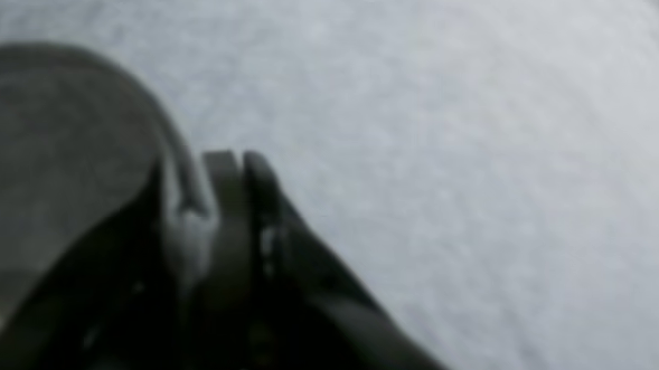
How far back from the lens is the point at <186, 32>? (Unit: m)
Its depth is about 0.205 m.
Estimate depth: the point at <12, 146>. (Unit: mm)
Roughly 140 mm from the viewpoint.
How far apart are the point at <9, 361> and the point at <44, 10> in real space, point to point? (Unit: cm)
Best guess: 14.1 cm.
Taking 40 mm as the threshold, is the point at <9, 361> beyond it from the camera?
yes
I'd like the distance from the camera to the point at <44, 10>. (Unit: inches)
Roughly 6.7 in from the viewpoint.
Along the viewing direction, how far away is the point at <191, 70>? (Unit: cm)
I'd estimate 20.3 cm.
